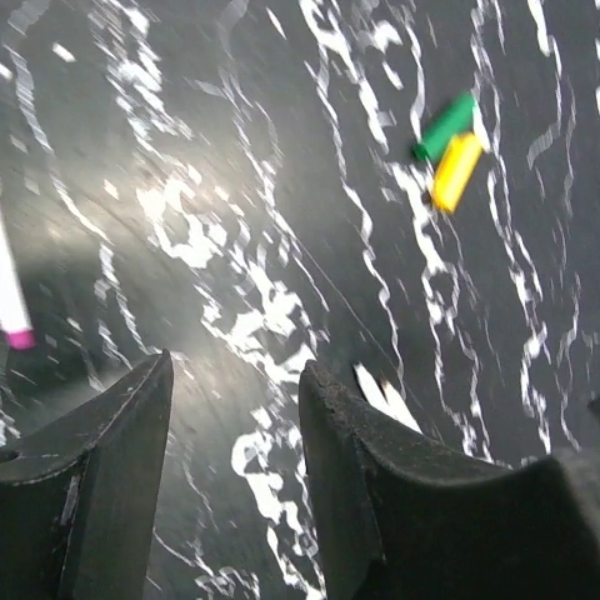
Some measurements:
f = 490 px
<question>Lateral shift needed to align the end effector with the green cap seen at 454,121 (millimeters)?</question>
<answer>117 mm to the right, approximately.</answer>
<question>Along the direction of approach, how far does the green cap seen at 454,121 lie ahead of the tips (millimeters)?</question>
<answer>Something like 164 mm.</answer>
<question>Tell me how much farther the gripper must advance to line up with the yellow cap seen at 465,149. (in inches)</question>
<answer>That'd be 6 in.</answer>
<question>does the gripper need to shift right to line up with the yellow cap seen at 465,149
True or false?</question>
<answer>true</answer>
